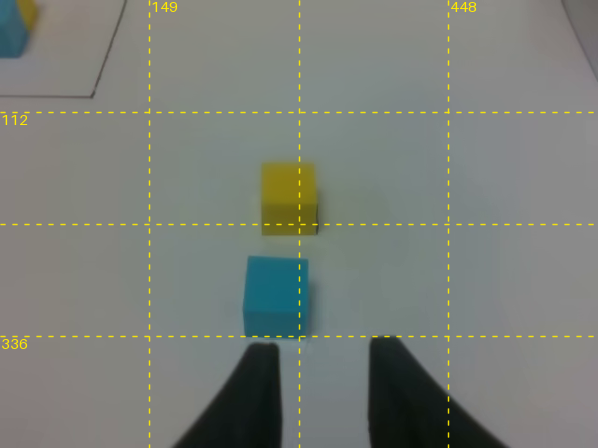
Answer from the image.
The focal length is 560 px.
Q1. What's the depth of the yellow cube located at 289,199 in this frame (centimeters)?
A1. 40.6

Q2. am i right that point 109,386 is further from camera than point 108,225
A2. no

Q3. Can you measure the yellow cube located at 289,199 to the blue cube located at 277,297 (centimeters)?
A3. 8.0

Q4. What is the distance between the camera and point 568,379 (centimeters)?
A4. 37.2

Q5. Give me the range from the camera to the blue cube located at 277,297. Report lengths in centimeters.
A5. 36.0

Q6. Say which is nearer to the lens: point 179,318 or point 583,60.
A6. point 179,318

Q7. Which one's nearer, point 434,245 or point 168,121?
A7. point 434,245

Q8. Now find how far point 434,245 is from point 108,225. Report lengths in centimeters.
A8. 25.1

